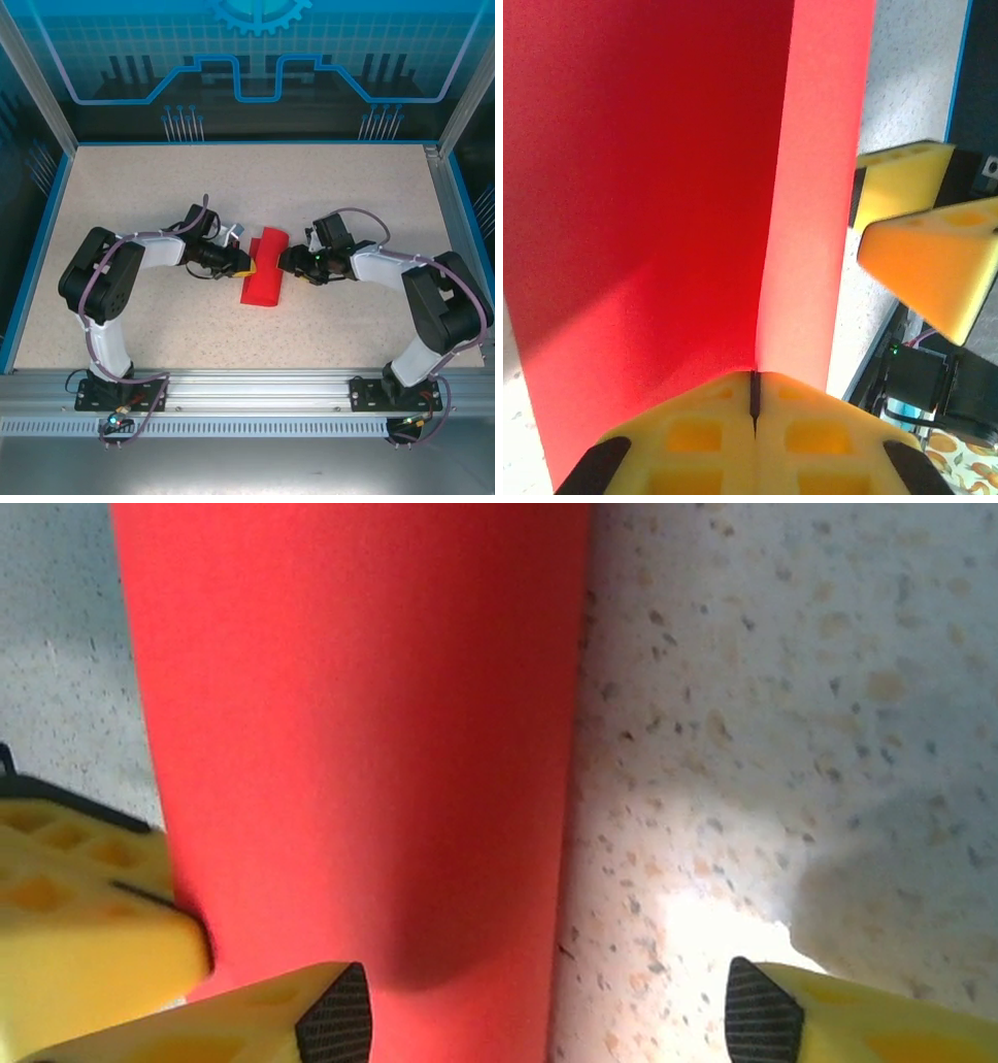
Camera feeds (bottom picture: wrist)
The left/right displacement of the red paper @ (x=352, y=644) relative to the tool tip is 1.1 inches to the left.
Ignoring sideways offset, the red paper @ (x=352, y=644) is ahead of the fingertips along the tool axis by 0.9 inches.
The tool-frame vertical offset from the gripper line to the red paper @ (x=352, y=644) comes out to 1.8 inches up.
